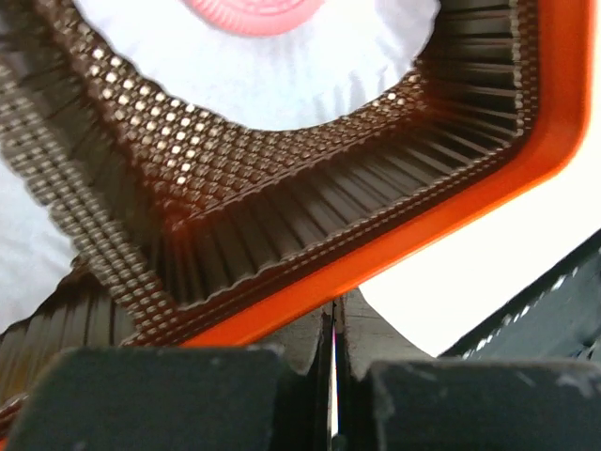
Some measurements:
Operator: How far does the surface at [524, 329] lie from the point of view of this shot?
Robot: Roughly 208 mm
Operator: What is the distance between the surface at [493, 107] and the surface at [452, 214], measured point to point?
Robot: Roughly 43 mm
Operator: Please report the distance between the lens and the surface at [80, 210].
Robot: Roughly 95 mm
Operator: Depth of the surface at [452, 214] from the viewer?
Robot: Roughly 116 mm
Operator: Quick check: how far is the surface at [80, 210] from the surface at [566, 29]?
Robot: Roughly 138 mm
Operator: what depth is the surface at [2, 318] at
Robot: Roughly 124 mm
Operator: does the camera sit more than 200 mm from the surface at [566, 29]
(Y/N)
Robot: N
